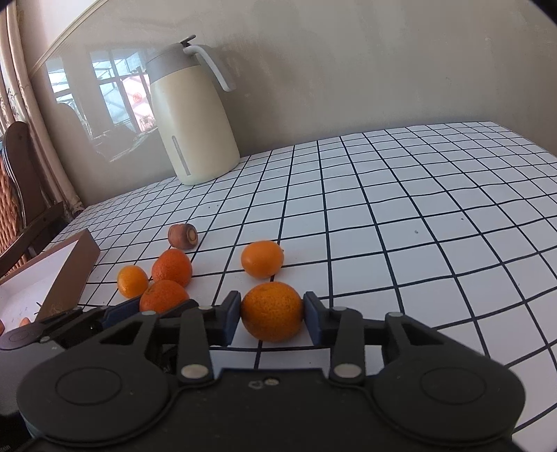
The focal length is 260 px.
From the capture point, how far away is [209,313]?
100 millimetres

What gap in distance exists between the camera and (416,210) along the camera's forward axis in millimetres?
226

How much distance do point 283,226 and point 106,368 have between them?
0.23m

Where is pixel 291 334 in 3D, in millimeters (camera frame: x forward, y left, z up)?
(128, -10, -51)

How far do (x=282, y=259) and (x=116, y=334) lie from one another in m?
0.15

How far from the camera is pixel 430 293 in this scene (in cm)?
14.8

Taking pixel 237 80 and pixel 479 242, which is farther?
pixel 237 80

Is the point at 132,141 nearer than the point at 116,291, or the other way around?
the point at 116,291

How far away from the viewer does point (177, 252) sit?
0.736ft

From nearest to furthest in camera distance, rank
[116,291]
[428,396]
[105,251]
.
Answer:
1. [428,396]
2. [116,291]
3. [105,251]

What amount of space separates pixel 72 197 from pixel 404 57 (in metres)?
0.99

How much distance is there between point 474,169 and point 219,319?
1.121 ft

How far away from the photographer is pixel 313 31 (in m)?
0.39

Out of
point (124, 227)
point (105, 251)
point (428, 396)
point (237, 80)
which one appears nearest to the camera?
point (428, 396)

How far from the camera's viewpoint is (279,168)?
1.357 feet

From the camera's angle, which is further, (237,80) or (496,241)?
(237,80)

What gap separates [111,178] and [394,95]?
0.76 metres

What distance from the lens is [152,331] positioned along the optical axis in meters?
0.07

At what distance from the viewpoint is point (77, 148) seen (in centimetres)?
59.4

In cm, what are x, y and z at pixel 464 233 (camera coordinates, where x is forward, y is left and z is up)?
(17.9, -16.5, 0.2)

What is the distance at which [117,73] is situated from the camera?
0.46 m

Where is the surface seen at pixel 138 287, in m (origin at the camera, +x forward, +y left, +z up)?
(0.223, 0.129, -0.049)

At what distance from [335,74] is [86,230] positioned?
1.726 feet
